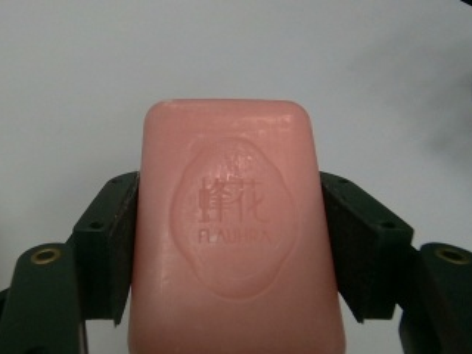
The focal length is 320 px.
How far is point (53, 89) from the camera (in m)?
0.239
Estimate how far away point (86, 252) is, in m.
0.068
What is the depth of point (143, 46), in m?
0.269
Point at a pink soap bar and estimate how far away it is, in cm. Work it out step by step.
Pixel: (233, 291)
Edges: (137, 227), (325, 227)
Apparent size = 325 - 137 = 188 px
Actual size ≈ 4.8 cm
Distance from the camera = focal length * actual size / apparent size = 320 * 4.8 / 188 = 8.2 cm
